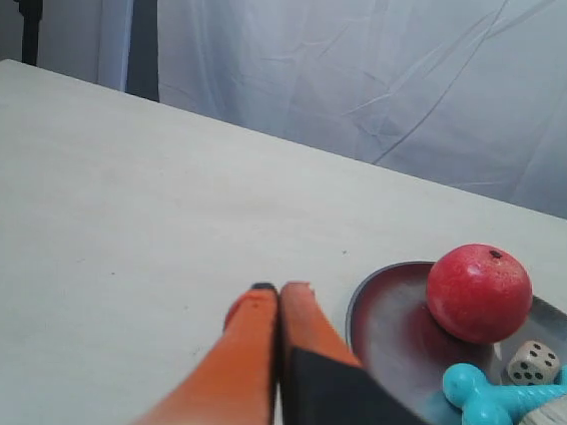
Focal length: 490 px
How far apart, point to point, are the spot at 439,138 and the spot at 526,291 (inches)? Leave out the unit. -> 18.8
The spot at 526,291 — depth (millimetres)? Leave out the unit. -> 410
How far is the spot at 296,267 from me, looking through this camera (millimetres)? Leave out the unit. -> 467
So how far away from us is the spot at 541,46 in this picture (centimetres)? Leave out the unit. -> 74.7
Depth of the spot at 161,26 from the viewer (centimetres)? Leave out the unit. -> 84.2
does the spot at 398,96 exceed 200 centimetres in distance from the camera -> No.
